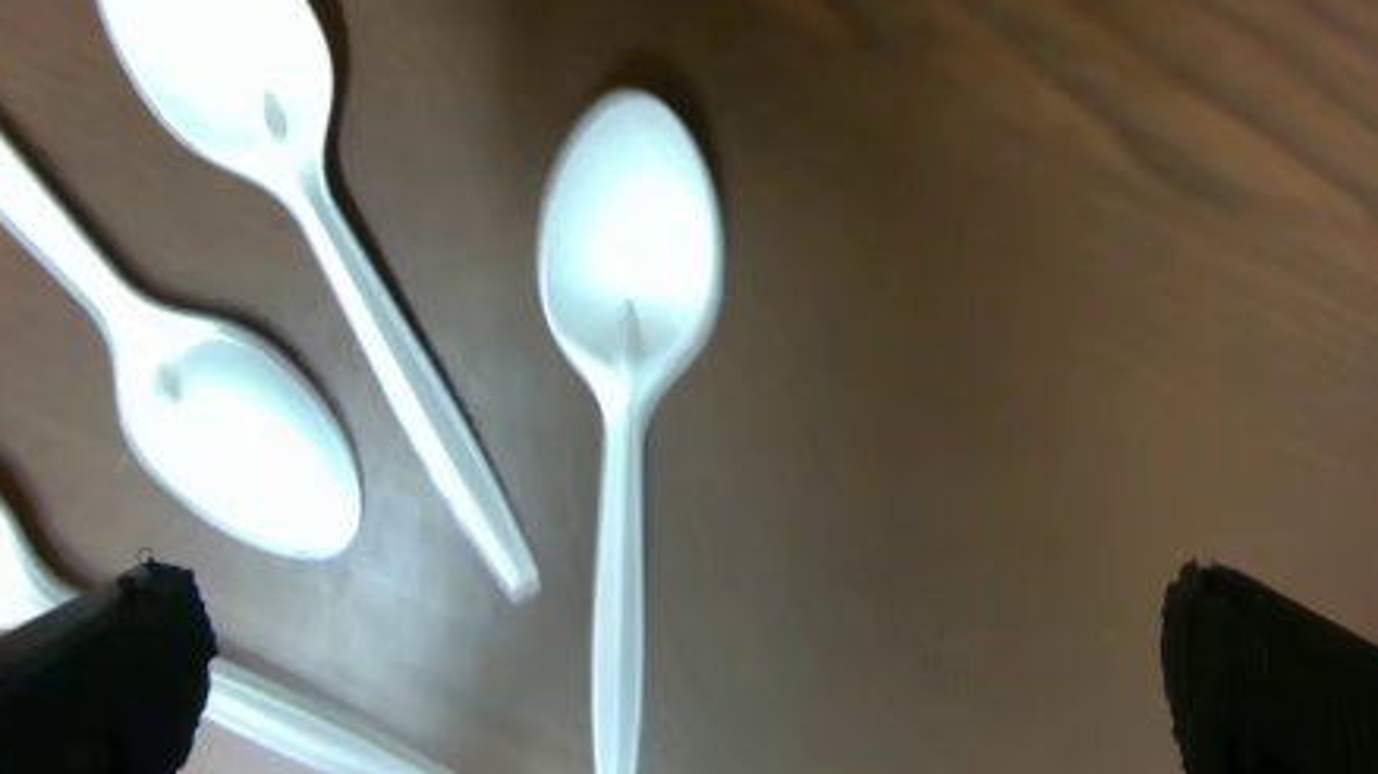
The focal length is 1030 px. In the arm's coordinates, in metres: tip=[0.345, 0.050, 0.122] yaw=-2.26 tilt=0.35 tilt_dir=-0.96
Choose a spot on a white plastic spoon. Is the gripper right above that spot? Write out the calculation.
White plastic spoon: at (231, 429)
Spot straight below the gripper: (610, 346)
Gap right in the picture ≈ -0.082 m
Gap up in the picture ≈ -0.018 m
Picture right, in the arm's axes = (cos(yaw), sin(yaw)) = (cos(-2.26), sin(-2.26)) = (-0.636, -0.772)
Picture up, in the arm's axes = (-sin(yaw), cos(yaw)) = (0.772, -0.636)
Move = gap right × picture right + gap up × picture up = -0.082 × (-0.636, -0.772) + (-0.018) × (0.772, -0.636) = (0.038, 0.075) m
Goal = tip + move = (0.345, 0.050) + (0.038, 0.075) = (0.383, 0.125) m
Length of the move = √(0.038² + 0.075²) = 0.084 m
Lined up (within 0.02 m)? 0.084 ≥ 0.02, so no
